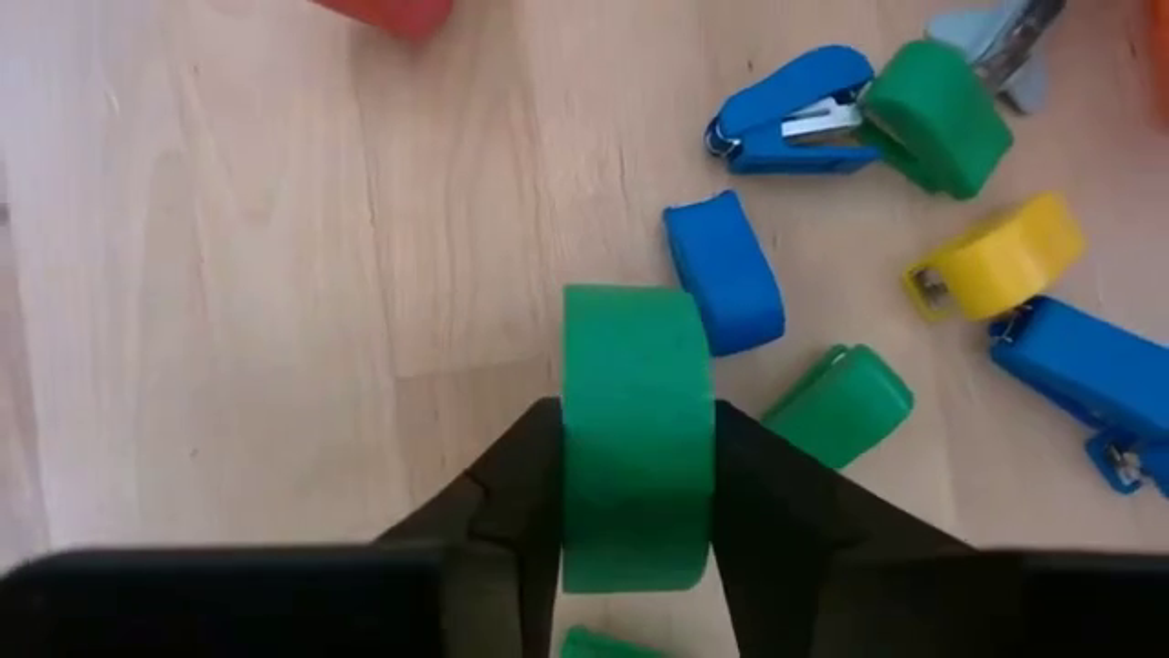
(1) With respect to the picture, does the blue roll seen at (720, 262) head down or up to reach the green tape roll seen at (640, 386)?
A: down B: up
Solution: A
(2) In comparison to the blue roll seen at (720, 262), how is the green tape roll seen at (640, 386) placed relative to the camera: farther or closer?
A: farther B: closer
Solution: B
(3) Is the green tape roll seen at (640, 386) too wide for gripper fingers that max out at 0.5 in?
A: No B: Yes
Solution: B
